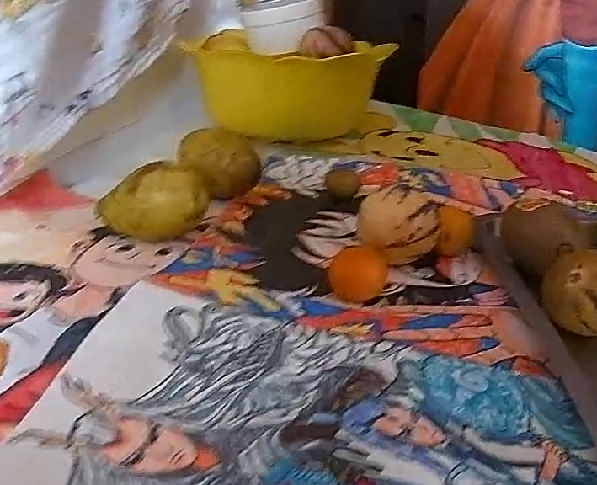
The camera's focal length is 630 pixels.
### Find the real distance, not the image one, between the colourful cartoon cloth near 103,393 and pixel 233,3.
21.9 in

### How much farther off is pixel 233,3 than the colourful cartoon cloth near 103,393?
17.2 in

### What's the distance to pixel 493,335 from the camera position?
12.9 in

